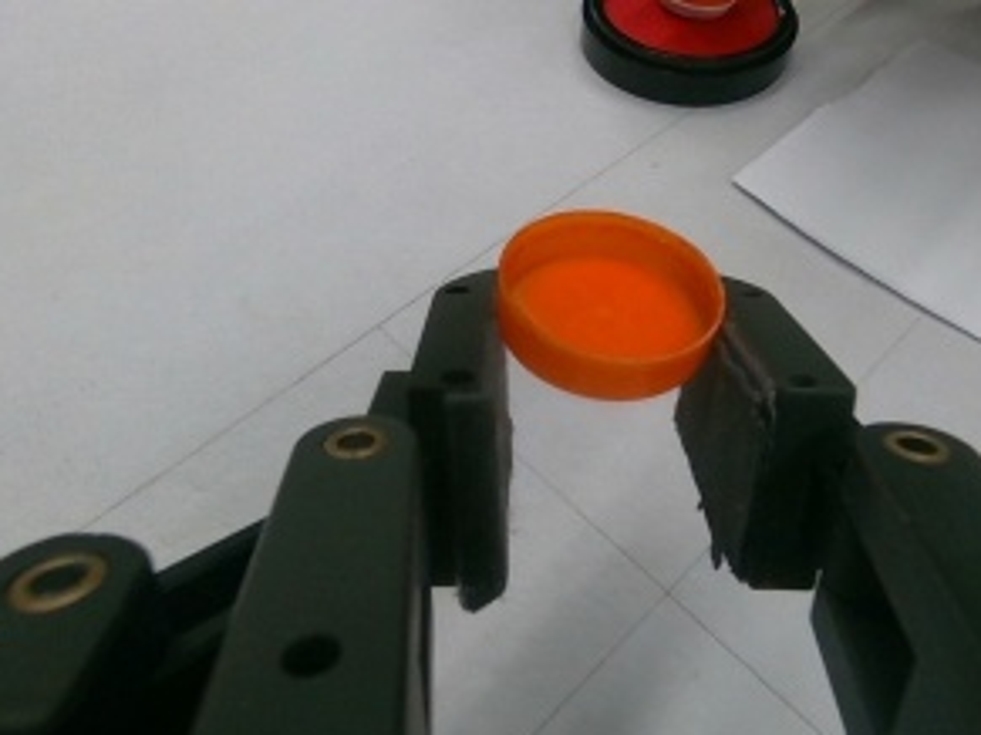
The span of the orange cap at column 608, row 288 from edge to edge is 3.1 centimetres.
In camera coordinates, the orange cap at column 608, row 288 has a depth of 10.7 centimetres.
